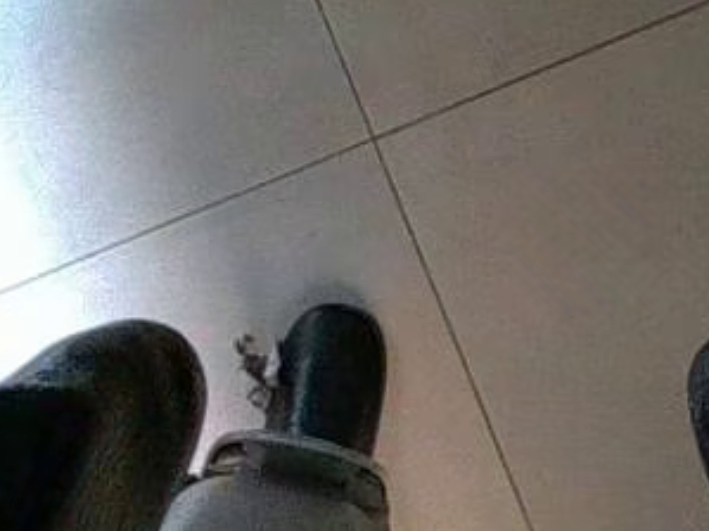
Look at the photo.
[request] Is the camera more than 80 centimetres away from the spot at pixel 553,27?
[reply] no
